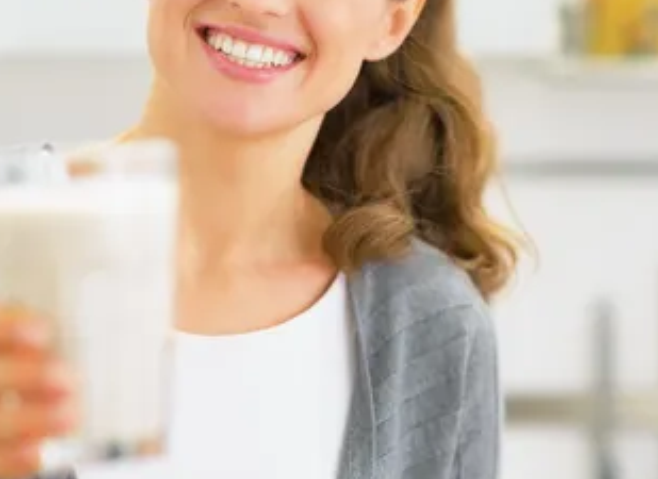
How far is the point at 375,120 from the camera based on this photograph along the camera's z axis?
5.07ft

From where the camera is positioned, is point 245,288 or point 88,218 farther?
point 245,288

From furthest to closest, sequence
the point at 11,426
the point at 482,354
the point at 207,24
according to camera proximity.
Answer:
the point at 482,354, the point at 207,24, the point at 11,426

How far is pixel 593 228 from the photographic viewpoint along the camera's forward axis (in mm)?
2313

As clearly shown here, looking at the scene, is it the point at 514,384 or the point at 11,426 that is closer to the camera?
the point at 11,426

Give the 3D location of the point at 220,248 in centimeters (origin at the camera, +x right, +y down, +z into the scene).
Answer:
(-8, 1, 146)

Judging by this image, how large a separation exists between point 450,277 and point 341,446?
18 cm

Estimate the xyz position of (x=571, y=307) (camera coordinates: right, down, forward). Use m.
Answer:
(0.29, 0.08, 2.32)

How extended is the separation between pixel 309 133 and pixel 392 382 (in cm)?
20

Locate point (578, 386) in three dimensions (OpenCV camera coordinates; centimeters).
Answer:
(30, 18, 232)

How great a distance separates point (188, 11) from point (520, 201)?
1091 millimetres

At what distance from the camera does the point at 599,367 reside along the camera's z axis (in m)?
2.29

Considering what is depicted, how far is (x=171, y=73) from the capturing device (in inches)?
50.9

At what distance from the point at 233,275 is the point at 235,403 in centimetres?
10

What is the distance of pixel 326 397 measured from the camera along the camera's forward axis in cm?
144

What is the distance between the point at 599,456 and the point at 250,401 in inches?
38.1

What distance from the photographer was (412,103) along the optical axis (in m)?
1.56

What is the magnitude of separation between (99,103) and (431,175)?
30.9 inches

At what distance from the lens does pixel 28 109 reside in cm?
227

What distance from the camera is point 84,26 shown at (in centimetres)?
202

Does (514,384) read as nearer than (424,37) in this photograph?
No

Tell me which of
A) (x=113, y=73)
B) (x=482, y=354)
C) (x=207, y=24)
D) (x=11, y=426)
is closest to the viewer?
(x=11, y=426)

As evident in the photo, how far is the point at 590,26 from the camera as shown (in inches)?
82.6
